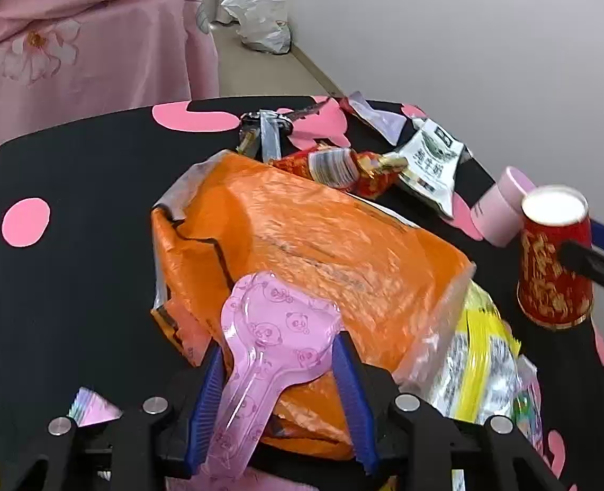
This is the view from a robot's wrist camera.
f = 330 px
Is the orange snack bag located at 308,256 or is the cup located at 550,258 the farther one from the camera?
cup
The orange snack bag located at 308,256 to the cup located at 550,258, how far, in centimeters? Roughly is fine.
16
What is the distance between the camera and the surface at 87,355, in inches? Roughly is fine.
5
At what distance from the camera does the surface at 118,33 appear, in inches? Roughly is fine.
10
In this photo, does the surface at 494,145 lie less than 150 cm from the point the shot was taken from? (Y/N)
Y
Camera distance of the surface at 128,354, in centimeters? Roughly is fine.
13
